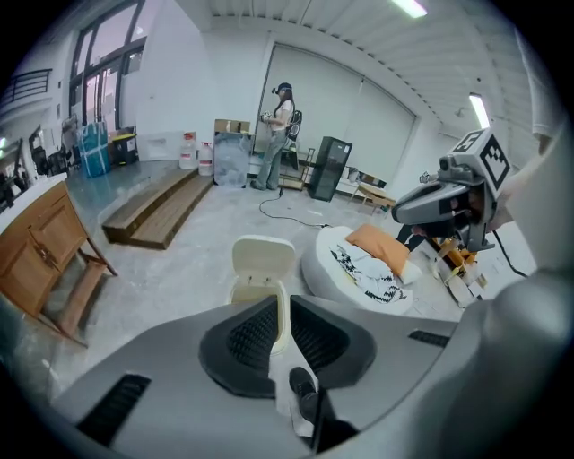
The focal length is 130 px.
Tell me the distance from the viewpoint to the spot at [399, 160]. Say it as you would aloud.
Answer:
Two hundred sixty-three centimetres.
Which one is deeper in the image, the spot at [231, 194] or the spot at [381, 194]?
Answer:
The spot at [381, 194].
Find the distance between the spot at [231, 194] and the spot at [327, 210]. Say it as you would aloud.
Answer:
One hundred forty-eight centimetres.
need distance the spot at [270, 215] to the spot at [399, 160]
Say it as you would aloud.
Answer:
Three hundred sixty-six centimetres.
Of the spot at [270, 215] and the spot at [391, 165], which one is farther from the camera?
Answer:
The spot at [391, 165].
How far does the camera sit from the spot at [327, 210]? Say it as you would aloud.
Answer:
Two hundred eleven centimetres.
